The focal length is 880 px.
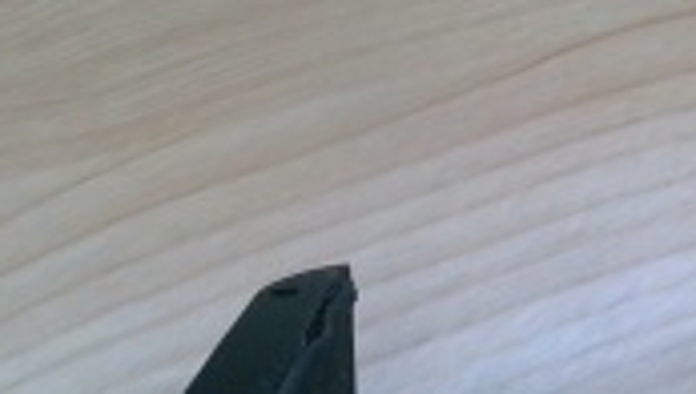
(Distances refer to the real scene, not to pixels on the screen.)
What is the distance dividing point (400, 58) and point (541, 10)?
1.32 inches

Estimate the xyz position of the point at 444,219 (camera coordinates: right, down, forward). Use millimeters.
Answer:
(17, 4, 149)

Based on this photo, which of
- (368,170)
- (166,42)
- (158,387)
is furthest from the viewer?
(166,42)

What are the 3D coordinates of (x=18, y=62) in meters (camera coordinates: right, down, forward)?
(-0.060, -0.024, 0.175)

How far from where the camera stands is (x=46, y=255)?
14.7cm

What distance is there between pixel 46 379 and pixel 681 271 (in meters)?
0.101

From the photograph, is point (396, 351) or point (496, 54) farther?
point (496, 54)

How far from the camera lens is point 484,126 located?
6.41 inches

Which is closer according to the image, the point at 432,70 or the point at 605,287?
the point at 605,287

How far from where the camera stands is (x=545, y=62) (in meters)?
0.174

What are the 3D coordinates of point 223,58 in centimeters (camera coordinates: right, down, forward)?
(-2.3, -2.6, 17.5)

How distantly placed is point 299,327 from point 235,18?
11.0cm

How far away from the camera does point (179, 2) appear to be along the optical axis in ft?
0.611

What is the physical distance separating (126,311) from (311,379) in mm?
66

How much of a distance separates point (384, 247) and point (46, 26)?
83 millimetres

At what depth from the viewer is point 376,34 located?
0.589 ft

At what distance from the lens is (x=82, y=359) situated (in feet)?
0.440

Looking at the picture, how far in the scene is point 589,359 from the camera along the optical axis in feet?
0.429

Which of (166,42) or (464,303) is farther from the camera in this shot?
(166,42)

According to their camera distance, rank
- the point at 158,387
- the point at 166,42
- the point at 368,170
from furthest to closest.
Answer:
the point at 166,42 > the point at 368,170 > the point at 158,387

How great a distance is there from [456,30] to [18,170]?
0.086 m

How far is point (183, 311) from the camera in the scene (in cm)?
13.9

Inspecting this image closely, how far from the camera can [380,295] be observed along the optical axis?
0.140m
